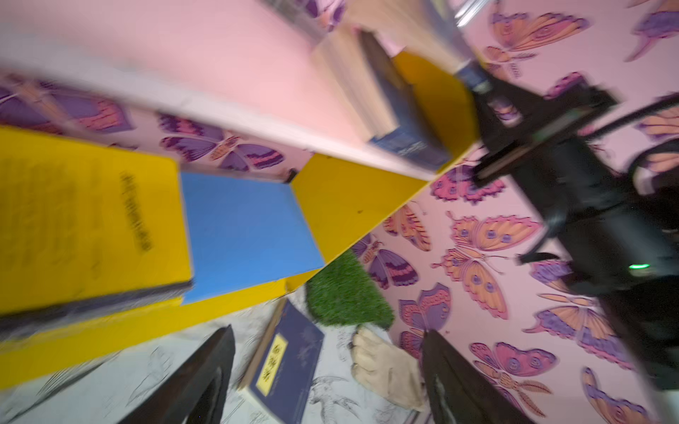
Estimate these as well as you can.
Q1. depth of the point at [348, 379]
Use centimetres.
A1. It's roughly 53.1 cm from the lens.

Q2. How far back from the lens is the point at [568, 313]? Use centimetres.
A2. 50.6 cm or so.

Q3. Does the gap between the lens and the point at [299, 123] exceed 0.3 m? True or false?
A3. False

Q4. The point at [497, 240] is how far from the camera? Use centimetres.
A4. I'd estimate 59.1 cm.

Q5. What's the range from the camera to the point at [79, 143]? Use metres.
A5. I'd say 0.229 m.

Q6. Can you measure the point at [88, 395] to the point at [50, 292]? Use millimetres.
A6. Close to 218 mm.

